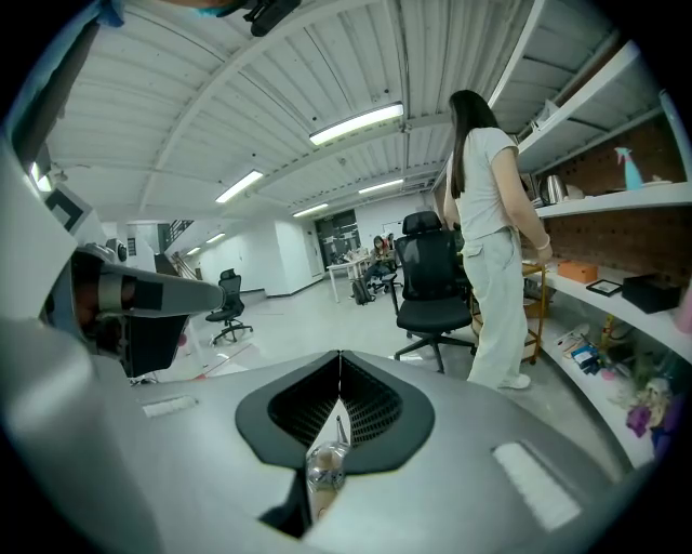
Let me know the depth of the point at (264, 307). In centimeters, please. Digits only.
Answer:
384.5
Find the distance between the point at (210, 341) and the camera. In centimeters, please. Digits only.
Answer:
210.7
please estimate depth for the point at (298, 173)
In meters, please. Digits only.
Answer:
3.129
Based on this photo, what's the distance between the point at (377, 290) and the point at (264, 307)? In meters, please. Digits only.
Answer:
2.795
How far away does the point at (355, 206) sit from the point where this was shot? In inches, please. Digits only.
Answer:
186.1
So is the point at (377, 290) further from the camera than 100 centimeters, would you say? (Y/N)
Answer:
Y
